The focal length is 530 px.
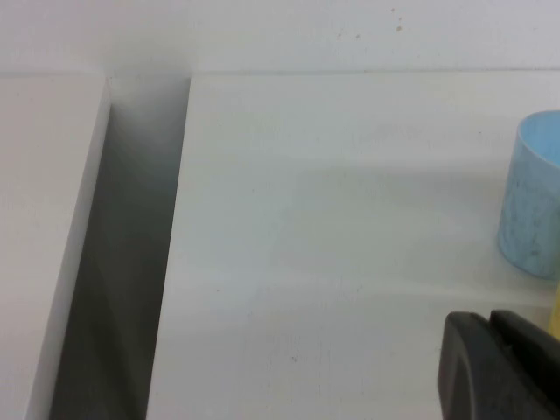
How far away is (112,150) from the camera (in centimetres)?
64.6

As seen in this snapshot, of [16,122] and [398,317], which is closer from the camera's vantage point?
[398,317]

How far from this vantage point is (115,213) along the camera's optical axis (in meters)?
0.70

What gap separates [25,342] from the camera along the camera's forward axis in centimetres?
31.6

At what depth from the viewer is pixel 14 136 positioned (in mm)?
494

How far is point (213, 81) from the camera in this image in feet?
1.87

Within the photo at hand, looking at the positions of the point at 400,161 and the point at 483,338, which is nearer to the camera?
the point at 483,338

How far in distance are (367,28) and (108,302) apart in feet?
1.68

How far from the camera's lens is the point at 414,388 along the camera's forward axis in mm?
284

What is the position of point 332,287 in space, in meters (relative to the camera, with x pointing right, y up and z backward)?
(0.036, -0.045, -0.340)

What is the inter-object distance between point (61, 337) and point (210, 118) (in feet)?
0.81

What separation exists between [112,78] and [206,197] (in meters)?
0.26

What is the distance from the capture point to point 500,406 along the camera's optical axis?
7.6 centimetres

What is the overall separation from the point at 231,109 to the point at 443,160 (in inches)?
8.15

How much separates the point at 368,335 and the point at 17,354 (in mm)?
205

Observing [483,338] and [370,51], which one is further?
[370,51]

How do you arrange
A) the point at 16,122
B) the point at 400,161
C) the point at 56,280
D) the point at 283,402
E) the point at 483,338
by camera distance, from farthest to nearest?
the point at 16,122 → the point at 400,161 → the point at 56,280 → the point at 283,402 → the point at 483,338

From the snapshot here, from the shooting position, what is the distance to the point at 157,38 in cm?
56.4

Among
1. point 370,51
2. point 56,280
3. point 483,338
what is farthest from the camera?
point 370,51

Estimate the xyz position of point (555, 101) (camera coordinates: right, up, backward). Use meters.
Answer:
(0.283, 0.118, -0.542)

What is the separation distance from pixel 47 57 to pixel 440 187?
43.2 centimetres

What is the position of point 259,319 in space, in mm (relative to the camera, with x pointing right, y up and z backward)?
(-10, -62, -320)

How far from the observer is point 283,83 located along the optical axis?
0.57 metres
